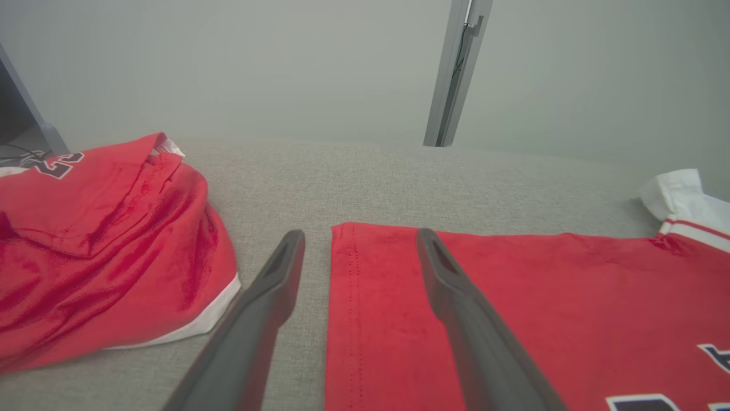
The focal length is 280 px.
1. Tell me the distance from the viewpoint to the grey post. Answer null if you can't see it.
58.8cm
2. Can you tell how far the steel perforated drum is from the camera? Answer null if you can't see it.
null
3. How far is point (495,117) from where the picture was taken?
63.8cm
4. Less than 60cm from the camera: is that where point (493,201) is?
Yes
